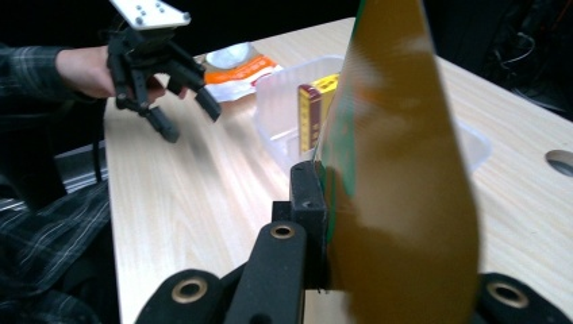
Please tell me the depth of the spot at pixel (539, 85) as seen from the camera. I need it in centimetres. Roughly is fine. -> 151cm.
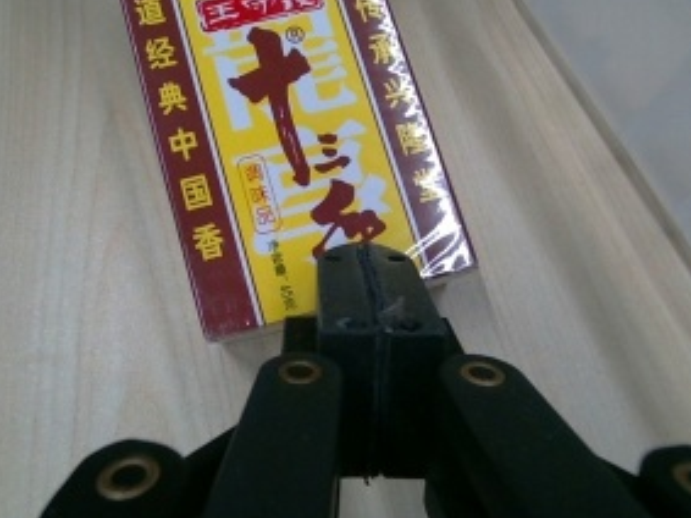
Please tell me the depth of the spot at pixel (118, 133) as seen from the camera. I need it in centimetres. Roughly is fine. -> 15cm.
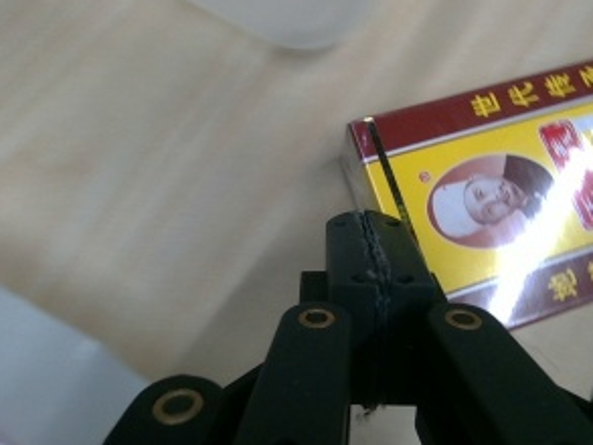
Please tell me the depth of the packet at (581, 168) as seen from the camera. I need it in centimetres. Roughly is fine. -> 13cm.
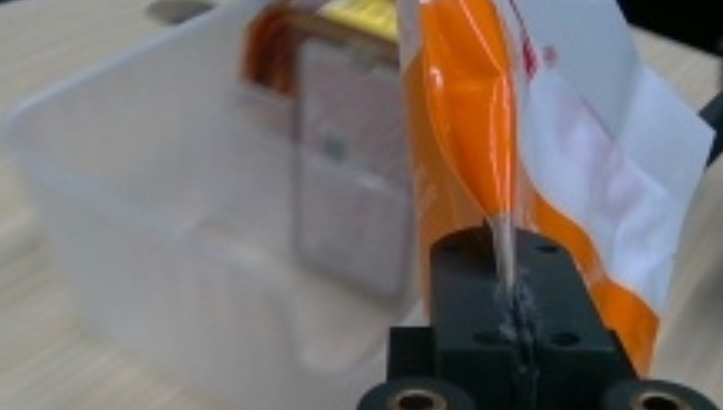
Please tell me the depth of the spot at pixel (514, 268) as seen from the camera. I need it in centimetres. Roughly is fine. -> 10cm.
